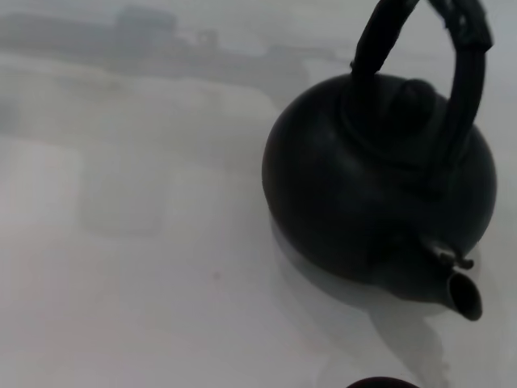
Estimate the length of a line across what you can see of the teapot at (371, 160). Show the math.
Real size ≈ 12.7 cm
Endpoints: (262, 160), (493, 160)
Apparent size = 493 - 262 = 231 px
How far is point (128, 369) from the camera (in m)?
0.239
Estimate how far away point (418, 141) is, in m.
0.244
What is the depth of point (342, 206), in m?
0.244
